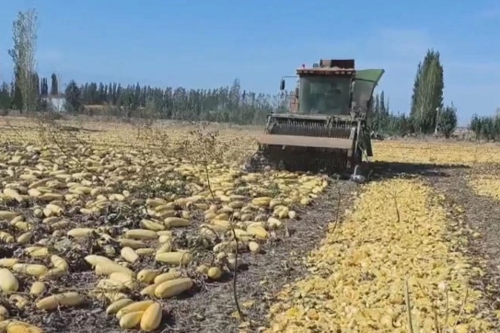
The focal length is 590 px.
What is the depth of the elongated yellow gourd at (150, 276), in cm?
523.4
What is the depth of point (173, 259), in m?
5.832
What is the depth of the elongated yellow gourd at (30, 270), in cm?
514.1
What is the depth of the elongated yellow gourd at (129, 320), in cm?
431.6
